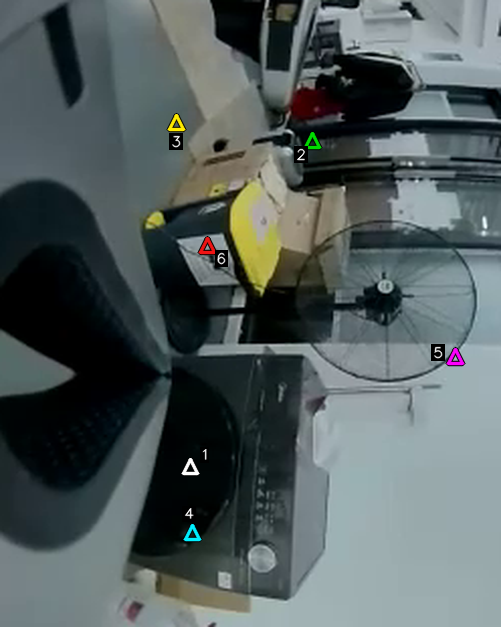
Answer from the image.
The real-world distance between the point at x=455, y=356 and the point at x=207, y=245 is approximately 1.27 m.
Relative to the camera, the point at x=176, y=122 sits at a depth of 1.68 m.
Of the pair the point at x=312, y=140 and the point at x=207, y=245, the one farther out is the point at x=312, y=140.
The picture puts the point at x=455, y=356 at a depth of 1.28 m.
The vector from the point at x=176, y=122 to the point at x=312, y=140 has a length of 1.87 m.
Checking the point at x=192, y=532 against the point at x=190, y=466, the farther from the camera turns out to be the point at x=190, y=466.
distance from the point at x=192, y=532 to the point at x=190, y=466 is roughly 0.16 m
